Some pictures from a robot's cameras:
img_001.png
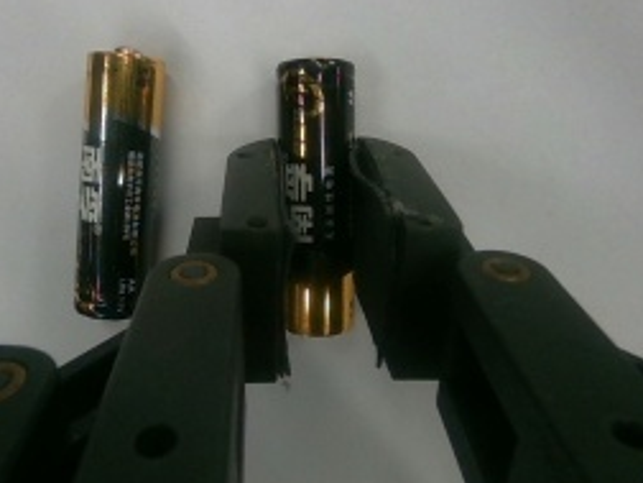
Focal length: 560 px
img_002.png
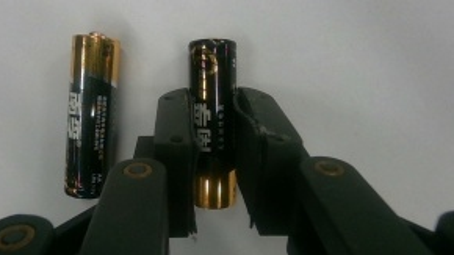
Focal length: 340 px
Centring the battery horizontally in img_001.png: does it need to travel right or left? Right
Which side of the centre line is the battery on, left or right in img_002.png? Left
